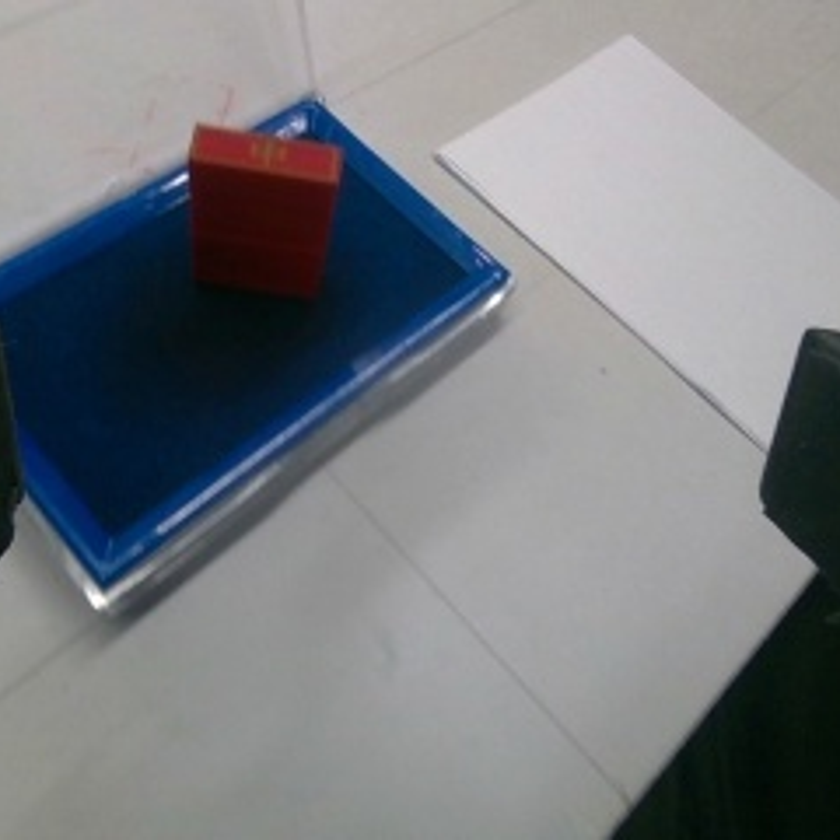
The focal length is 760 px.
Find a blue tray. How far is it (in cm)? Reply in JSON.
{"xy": [124, 456], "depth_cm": 17.1}
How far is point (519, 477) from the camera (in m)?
0.198
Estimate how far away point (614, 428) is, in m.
0.209
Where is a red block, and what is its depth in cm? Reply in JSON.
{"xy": [267, 208], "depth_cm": 16.8}
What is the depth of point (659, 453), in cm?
20.7
